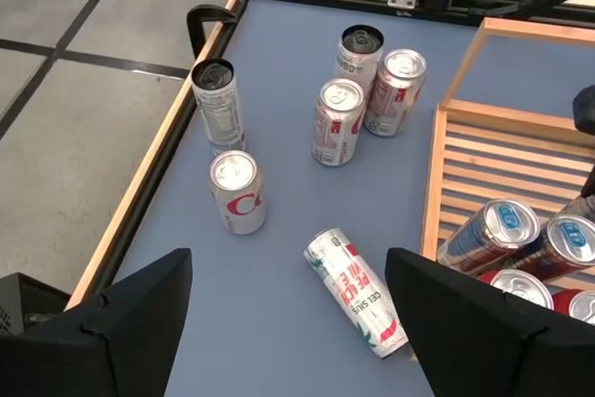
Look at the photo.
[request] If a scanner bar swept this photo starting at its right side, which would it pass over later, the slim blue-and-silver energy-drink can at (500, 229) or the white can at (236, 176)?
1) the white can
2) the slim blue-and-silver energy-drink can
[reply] 1
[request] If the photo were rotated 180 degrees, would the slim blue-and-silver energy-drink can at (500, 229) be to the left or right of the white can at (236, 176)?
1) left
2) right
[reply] 1
